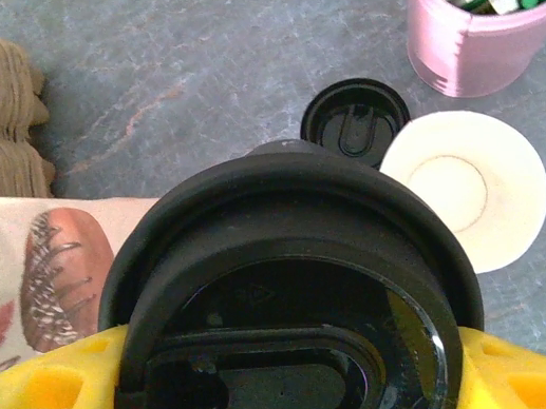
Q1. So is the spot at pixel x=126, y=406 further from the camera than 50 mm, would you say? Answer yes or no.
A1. Yes.

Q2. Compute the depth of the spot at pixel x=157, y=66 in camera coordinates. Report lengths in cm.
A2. About 44.6 cm.

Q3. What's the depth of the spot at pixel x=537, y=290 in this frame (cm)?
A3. Close to 32.8 cm.

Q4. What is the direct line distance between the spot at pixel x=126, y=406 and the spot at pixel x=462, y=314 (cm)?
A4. Around 7.4 cm, point to point.

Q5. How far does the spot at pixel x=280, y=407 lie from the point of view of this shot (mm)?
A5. Close to 86 mm.

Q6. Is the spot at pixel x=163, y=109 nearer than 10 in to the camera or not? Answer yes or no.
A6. No.

